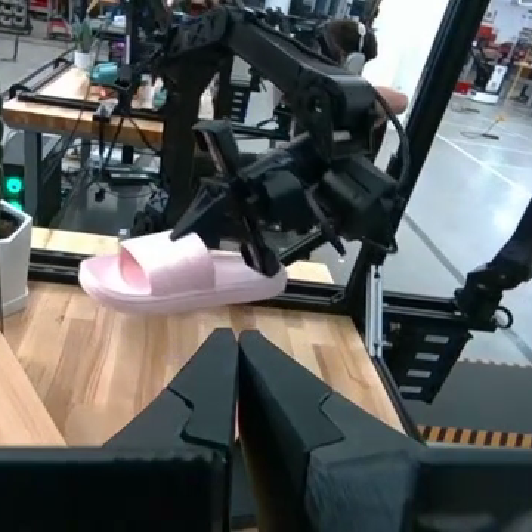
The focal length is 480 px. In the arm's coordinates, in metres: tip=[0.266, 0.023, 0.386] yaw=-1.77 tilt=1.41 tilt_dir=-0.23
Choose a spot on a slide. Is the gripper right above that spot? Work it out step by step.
Slide: pixel (182, 274)
Going straight down, the gripper lands: below the picture
Error right in the picture: about -0.002 m
Error up in the picture: about 0.359 m
Picture right, in the arm's axes = (cos(yaw), sin(yaw)) = (cos(-1.77), sin(-1.77)) = (-0.198, -0.980)
Picture up, in the arm's axes = (-sin(yaw), cos(yaw)) = (0.980, -0.198)
Move = error right * picture right + error up * picture up = -0.002 * (-0.198, -0.980) + 0.359 * (0.980, -0.198) = (0.352, -0.069) m
Target = tip + move = (0.266, 0.023) + (0.352, -0.069) = (0.618, -0.046) m
Distance to move = sqrt(0.352^2 + (-0.069)^2) = 0.359 m
Lined up (within 0.02 m)? 0.359 >= 0.02, so no
